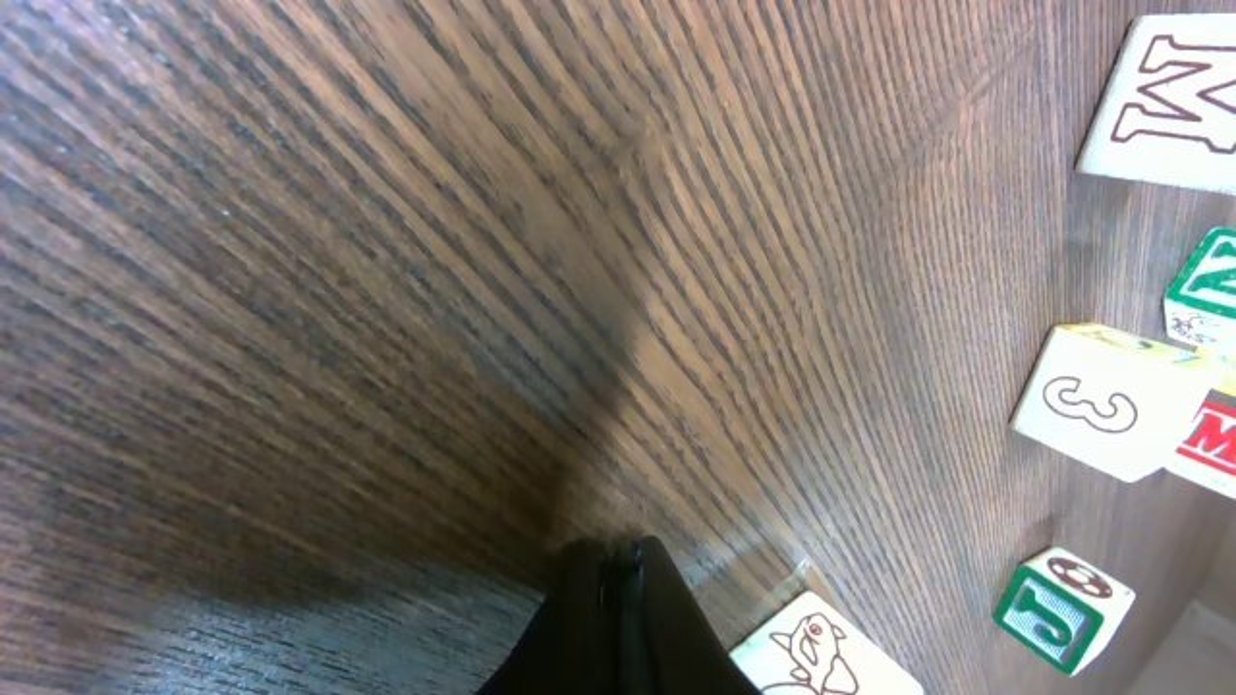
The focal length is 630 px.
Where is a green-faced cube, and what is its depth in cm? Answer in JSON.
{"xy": [1067, 605], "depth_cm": 22.5}
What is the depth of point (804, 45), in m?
0.081
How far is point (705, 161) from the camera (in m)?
0.079
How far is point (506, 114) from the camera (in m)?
0.063
